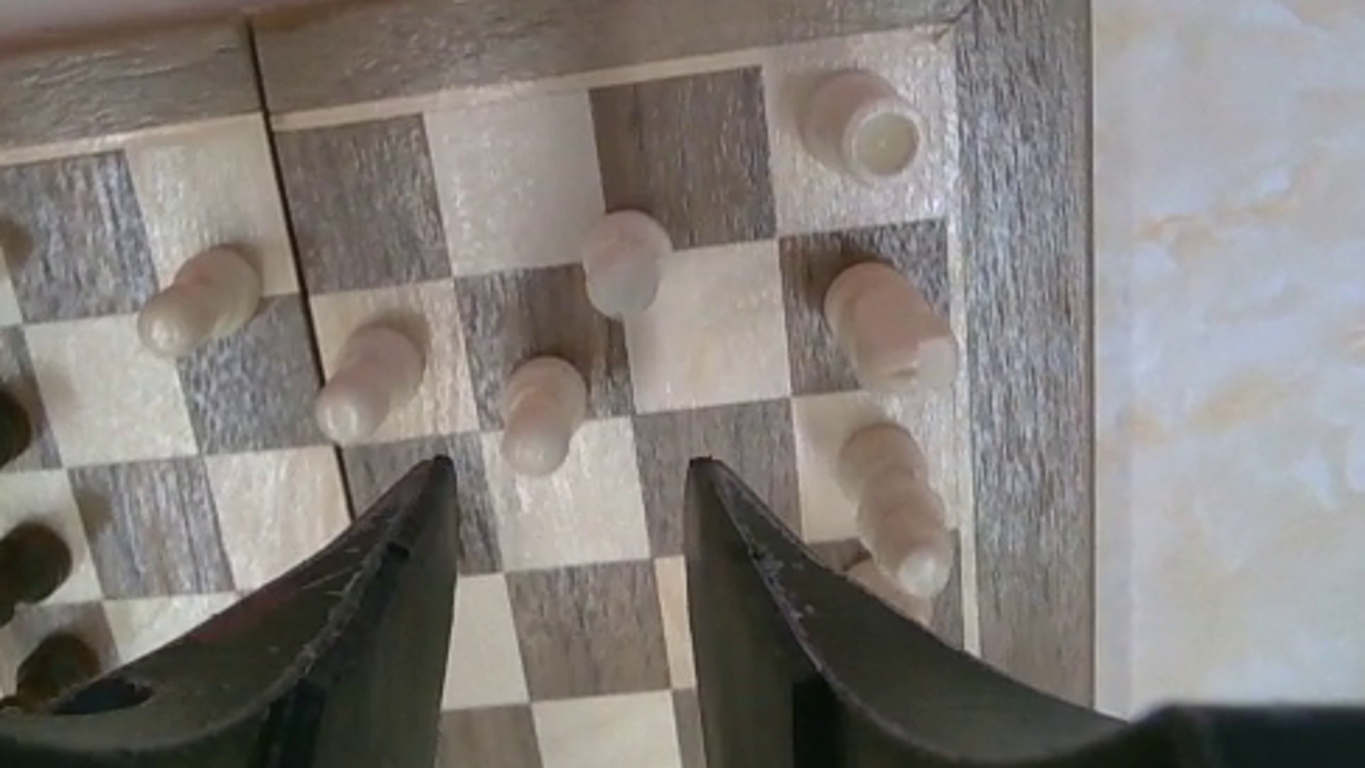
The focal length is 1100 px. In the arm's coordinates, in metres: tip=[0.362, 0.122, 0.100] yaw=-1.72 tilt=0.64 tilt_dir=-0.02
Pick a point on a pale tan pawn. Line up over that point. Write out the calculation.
Pale tan pawn: pixel (211, 298)
Spot straight below the gripper: (606, 366)
Gap right in the image ≈ -0.068 m
Gap up in the image ≈ 0.015 m
Image right, in the arm's axes = (cos(yaw), sin(yaw)) = (cos(-1.72), sin(-1.72)) = (-0.149, -0.989)
Image up, in the arm's axes = (-sin(yaw), cos(yaw)) = (0.989, -0.149)
Move = gap right * image right + gap up * image up = -0.068 * (-0.149, -0.989) + 0.015 * (0.989, -0.149) = (0.025, 0.065) m
New position = tip + move = (0.362, 0.122) + (0.025, 0.065) = (0.387, 0.187) m
Length of the move = sqrt(0.025^2 + 0.065^2) = 0.070 m
Lined up before moving (within 0.02 m)? 0.070 >= 0.02, so no
